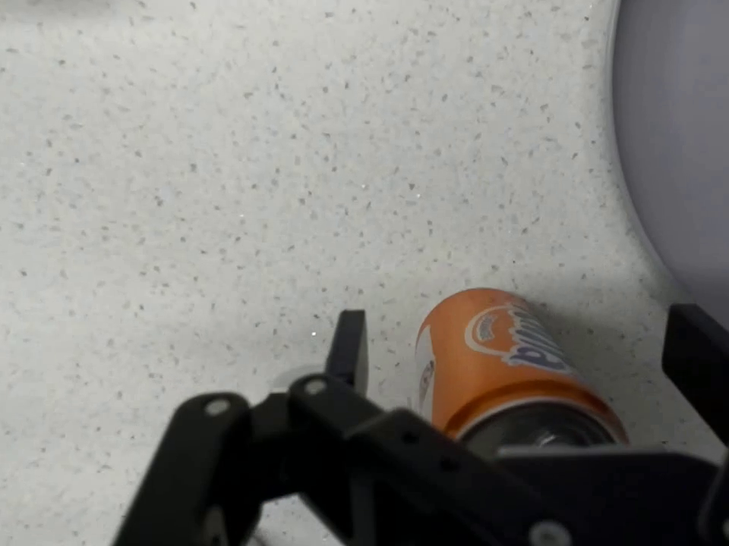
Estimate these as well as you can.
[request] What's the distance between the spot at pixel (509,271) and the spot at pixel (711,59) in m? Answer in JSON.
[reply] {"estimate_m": 0.113}
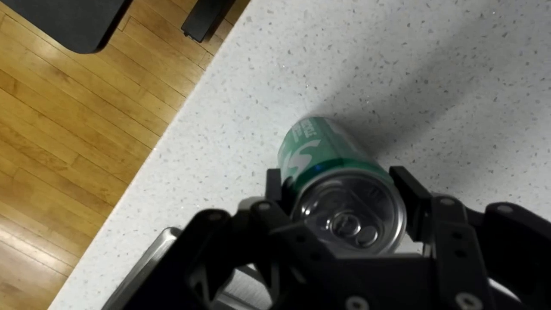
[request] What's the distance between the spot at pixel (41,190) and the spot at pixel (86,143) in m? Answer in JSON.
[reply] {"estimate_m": 0.285}
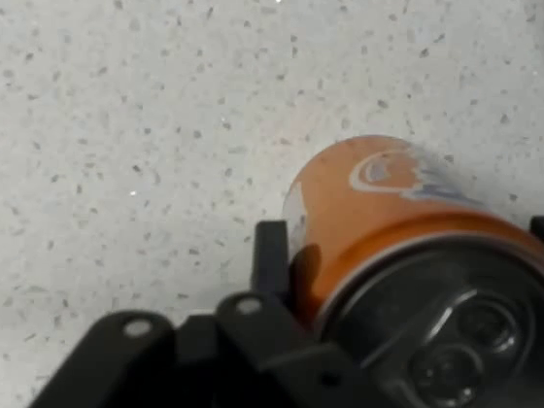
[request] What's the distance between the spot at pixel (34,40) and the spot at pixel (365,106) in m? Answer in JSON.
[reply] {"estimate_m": 0.101}
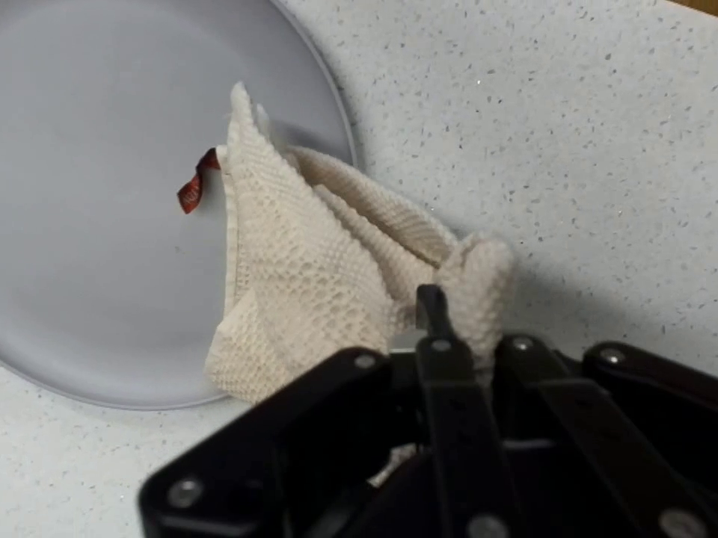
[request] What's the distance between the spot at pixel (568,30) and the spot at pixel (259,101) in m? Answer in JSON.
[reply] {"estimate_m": 0.159}
